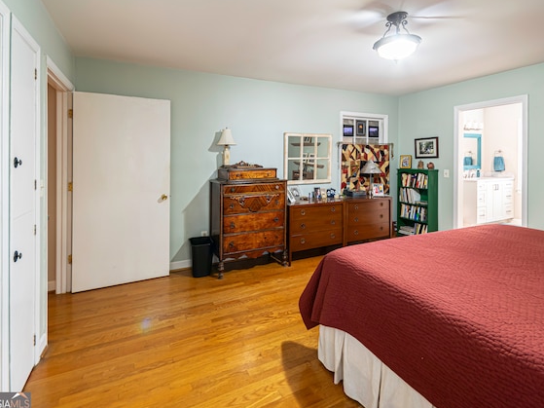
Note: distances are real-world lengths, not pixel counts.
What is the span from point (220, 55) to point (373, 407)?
3295 mm

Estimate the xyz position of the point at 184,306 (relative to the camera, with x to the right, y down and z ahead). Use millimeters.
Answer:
(-818, 957, 2933)

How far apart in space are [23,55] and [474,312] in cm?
263

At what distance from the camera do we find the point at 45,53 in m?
2.31

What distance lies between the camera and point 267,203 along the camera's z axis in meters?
3.77

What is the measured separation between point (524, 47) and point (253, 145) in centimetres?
309

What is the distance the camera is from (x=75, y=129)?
318 cm

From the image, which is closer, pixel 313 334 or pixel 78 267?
pixel 313 334

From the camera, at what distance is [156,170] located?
3.56 meters

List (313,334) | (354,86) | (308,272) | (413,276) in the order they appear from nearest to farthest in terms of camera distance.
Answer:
(413,276)
(313,334)
(308,272)
(354,86)

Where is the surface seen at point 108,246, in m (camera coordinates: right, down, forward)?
(-1.76, 0.46, 3.39)

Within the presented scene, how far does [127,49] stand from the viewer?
3139mm

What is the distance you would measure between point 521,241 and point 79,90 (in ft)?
14.0

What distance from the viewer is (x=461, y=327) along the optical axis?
1099mm

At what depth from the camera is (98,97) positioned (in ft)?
10.7

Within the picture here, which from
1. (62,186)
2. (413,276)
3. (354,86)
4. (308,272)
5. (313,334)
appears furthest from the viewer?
(354,86)

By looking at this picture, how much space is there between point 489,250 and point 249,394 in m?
1.71

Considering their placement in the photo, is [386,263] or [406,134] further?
[406,134]

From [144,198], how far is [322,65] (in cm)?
255

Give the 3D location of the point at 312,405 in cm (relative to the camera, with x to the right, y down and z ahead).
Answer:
(22, 109, 167)

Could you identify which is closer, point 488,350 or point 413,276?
point 488,350

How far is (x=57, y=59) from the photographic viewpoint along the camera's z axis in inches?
107

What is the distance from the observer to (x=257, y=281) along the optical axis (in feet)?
11.6
